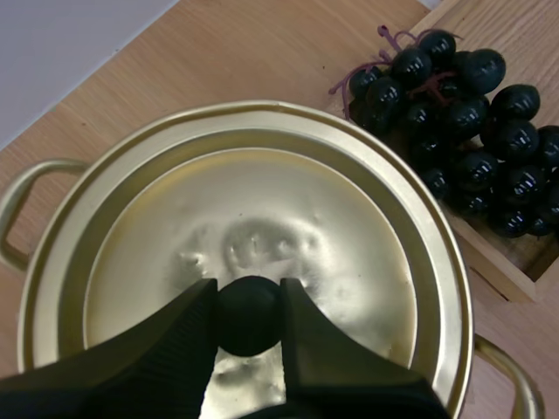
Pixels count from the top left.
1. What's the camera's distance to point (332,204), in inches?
approx. 5.7 inches
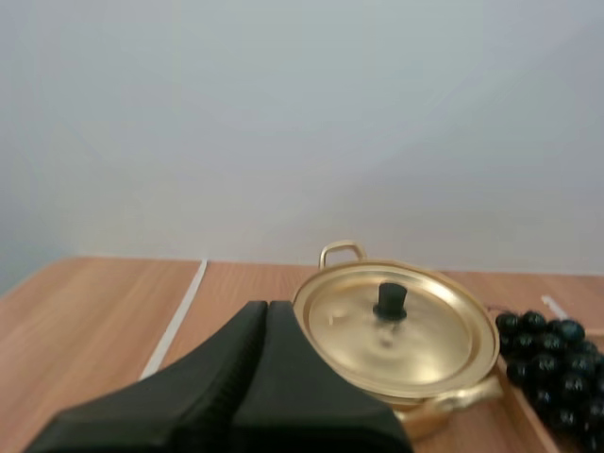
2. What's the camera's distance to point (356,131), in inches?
approx. 17.3 inches
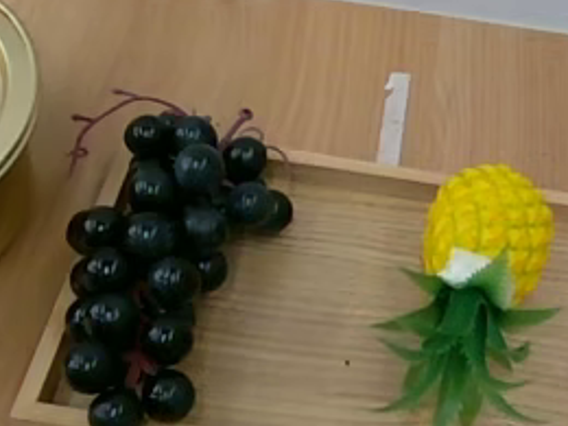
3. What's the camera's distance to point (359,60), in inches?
approx. 19.9 inches
